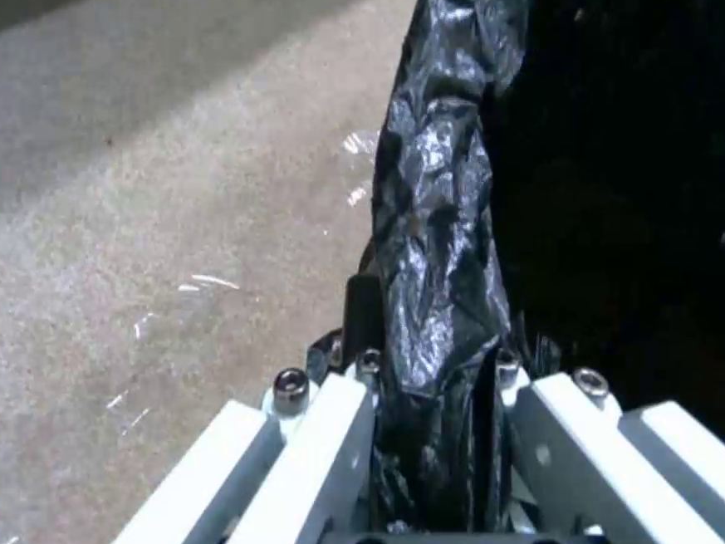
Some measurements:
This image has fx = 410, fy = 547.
(1) For point <328, 204> and point <100, 309>, which is farther from the camera?
Solution: point <328, 204>
(2) Estimate, in the real 3D scene, the distance from point <19, 217> to point <265, 41>. Give it in cm.
Solution: 28.0
(3) Depth estimate for point <79, 505>, please. Give it in cm.
Solution: 28.8
(4) 60 cm: is point <19, 217> farther than that from the camera? (Y/N)
Solution: N
(5) What is the depth value of point <187, 286>? Give it in cm.
Solution: 35.9
(6) Out of point <265, 41> and point <244, 340>, which one is the farther away?
Solution: point <265, 41>
